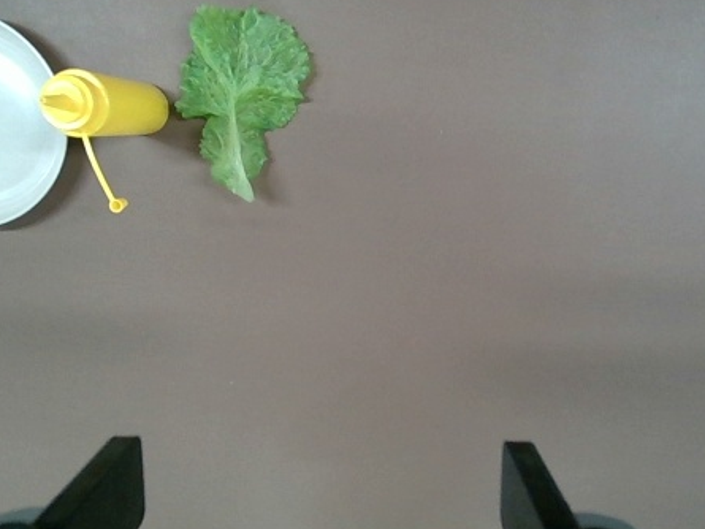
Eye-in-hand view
Q1. Along the viewing direction, how far away is pixel (37, 121)? (in metres) Round it. Digits only.
A1. 0.57

Q2. Along the viewing direction, how far away is pixel (669, 347)? (in metres) Round it. Digits only.
A2. 0.60

Q3. Along the viewing direction, how far away is pixel (298, 439)? (in metres) Round it. Digits only.
A3. 0.64

Q4. Along the viewing direction, how far away is pixel (493, 403)? (in metres) Round it. Digits only.
A4. 0.62

Q5. Along the viewing direction, how far away is pixel (252, 452)? (in metres) Round it. Digits only.
A5. 0.64

